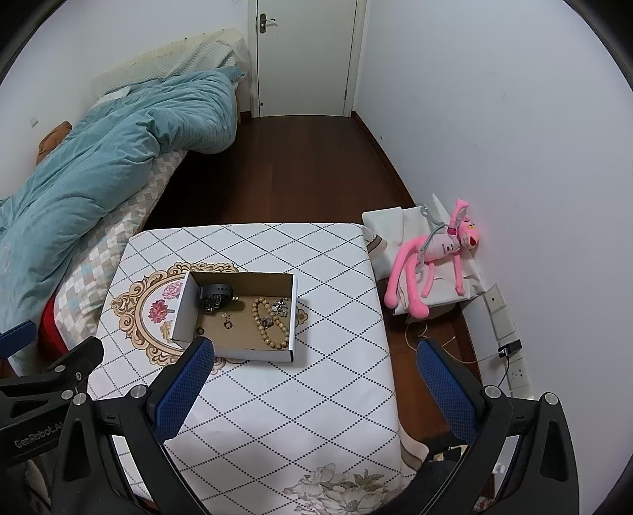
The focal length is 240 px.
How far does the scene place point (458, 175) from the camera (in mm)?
757

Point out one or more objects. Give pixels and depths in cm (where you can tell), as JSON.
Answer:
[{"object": "white door", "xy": [305, 55]}, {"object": "wooden bead bracelet", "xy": [269, 323]}, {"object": "open white cardboard box", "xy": [179, 309], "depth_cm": 32.4}, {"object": "pink plush toy", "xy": [435, 253], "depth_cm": 76.6}, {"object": "patterned tablecloth", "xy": [296, 388], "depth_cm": 33.7}, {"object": "teal duvet", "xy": [99, 166]}]

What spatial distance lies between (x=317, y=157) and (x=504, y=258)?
1297 millimetres

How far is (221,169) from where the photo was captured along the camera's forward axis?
1.39m

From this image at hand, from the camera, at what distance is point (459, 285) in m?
0.73

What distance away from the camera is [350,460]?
0.900 feet

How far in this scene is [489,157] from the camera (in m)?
0.57

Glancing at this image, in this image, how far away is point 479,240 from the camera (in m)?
0.70

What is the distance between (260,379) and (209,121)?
103.8 cm

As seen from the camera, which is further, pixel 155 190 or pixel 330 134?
pixel 330 134

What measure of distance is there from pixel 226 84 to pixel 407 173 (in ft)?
4.09

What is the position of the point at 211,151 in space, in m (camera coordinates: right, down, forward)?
(-0.516, -0.585, 1.041)

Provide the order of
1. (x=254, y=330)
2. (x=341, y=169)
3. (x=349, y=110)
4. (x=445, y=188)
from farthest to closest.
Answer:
(x=349, y=110)
(x=341, y=169)
(x=445, y=188)
(x=254, y=330)

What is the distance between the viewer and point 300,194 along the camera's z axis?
1.27 metres

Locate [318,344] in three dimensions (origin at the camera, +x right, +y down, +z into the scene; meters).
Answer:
(0.006, 0.121, 0.380)

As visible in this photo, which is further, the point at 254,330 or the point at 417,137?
the point at 417,137

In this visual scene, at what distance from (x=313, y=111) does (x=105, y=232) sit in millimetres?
2092

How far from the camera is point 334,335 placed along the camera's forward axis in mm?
390
